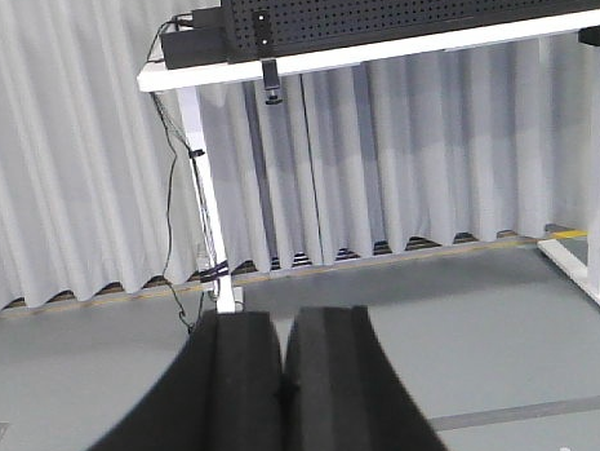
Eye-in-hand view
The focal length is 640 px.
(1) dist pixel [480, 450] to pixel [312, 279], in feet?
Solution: 2.9 ft
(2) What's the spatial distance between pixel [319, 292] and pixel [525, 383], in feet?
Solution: 2.3 ft
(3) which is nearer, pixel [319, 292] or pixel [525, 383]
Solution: Pixel [525, 383]
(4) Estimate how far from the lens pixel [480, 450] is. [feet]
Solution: 4.6 ft
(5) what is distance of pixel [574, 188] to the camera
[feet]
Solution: 7.2 ft
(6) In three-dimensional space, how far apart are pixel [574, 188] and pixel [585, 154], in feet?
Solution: 0.4 ft
